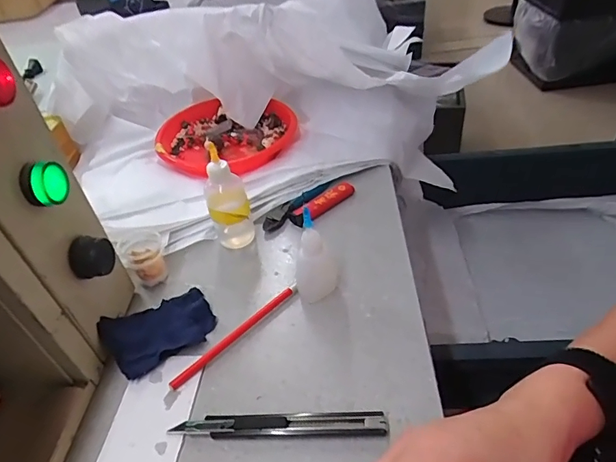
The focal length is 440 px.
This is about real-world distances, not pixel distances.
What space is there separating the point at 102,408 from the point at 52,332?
71mm

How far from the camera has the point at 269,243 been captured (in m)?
0.449

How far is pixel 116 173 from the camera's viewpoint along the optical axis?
1.861ft

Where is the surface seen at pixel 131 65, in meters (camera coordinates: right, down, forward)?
(-0.247, -0.232, 0.639)

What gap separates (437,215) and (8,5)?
1356 mm

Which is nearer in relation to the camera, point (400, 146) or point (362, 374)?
point (362, 374)

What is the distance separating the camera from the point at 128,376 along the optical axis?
0.333 m

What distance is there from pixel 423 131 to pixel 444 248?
19.2 centimetres

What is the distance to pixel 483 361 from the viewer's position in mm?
456

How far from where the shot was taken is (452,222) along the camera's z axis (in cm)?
79.6

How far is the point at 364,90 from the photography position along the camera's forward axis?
23.19 inches

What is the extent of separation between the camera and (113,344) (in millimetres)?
348

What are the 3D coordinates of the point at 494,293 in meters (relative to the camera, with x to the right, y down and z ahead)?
(0.280, 0.094, 0.659)

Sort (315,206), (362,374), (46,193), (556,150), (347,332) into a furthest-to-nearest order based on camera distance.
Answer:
1. (556,150)
2. (315,206)
3. (347,332)
4. (362,374)
5. (46,193)

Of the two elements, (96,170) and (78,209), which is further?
(96,170)

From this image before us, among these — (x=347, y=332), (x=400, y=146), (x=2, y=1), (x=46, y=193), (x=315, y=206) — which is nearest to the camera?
(x=46, y=193)

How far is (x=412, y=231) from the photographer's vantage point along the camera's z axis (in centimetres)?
75.6

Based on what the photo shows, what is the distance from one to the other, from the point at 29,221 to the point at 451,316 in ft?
1.659

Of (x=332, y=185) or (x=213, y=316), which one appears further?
(x=332, y=185)

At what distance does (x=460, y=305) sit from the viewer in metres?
0.630

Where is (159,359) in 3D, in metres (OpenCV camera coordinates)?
(-0.115, 0.100, 0.339)

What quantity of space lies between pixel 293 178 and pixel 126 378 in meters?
0.269

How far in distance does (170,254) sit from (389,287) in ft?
0.720
